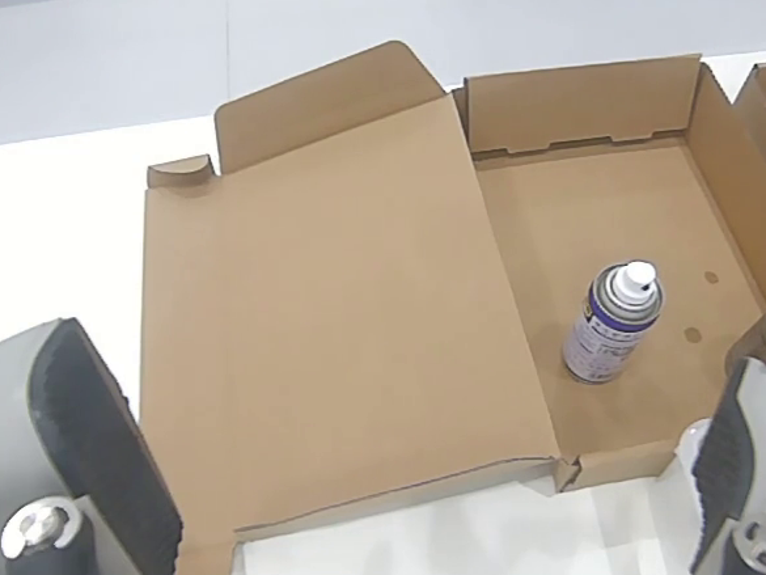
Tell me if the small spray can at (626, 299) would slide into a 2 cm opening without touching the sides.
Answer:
No.
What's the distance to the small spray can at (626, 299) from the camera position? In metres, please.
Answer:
0.366
